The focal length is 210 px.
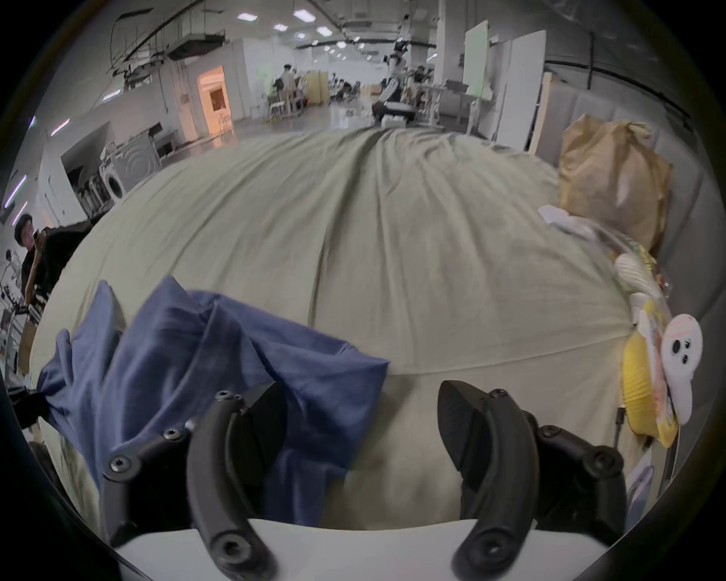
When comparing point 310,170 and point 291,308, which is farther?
point 310,170

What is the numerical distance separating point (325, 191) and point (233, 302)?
20.3cm

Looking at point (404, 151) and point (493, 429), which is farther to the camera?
point (404, 151)

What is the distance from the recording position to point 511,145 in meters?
1.739

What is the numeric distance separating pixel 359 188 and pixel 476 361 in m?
0.262

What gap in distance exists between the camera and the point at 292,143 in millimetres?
478

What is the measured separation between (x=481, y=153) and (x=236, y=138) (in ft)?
15.750

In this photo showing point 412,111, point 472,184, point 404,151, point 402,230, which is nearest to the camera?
point 402,230

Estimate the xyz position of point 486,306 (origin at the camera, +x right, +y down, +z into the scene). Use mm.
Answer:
(105, 13, 165)

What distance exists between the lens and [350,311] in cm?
16.5

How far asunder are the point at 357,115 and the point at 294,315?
4680mm

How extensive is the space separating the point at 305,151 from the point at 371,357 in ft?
1.570

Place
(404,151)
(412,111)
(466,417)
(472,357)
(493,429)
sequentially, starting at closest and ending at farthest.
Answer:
(493,429)
(466,417)
(472,357)
(404,151)
(412,111)

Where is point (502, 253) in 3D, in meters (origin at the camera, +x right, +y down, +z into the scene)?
(0.154, -0.041, 0.204)

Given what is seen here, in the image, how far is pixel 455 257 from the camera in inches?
7.84

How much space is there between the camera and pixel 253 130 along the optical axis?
10.954ft

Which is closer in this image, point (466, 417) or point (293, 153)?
point (466, 417)

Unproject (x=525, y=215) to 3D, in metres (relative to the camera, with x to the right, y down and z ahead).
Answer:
(0.245, -0.114, 0.253)

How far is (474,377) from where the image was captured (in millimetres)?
131

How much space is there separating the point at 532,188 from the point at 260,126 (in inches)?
210.18

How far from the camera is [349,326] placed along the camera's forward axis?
0.516ft

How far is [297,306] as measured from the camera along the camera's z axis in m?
0.168

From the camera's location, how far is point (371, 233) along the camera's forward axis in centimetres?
22.1
